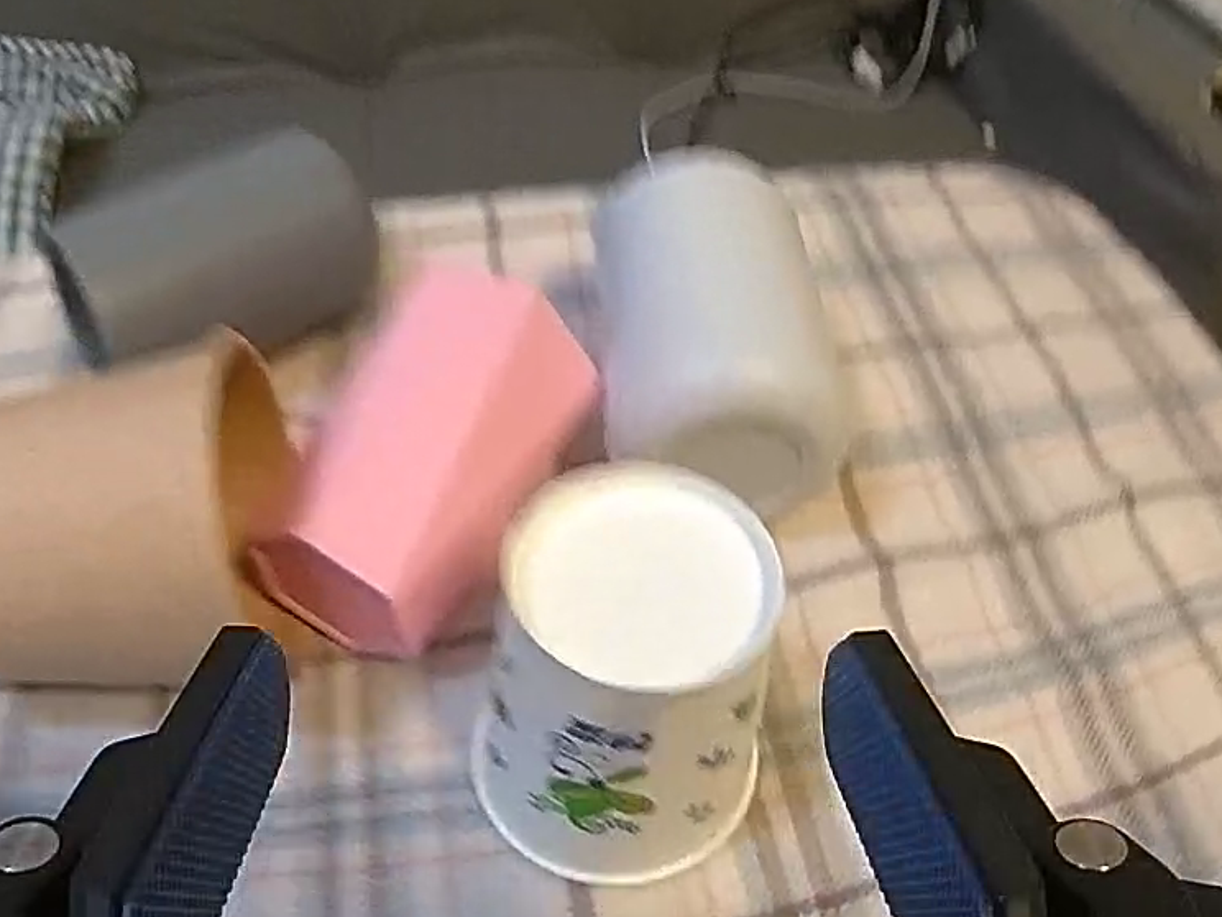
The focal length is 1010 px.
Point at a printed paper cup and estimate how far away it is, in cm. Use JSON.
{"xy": [628, 669], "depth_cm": 17.5}
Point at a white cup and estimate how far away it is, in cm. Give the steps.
Location: (715, 332)
Edges: (597, 346), (827, 327)
Size in the image = √((827 - 597)² + (346 - 327)²) = 231 px
True size ≈ 6.6 cm
Distance = focal length × true size / size in the image = 1010 × 6.6 / 231 = 28.9 cm
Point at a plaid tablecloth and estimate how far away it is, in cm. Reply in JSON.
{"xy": [1084, 579], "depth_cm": 28.5}
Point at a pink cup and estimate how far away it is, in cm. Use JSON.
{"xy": [436, 488], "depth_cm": 24.6}
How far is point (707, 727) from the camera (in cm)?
18.4
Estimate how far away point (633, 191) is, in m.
0.321
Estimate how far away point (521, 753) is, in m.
0.202
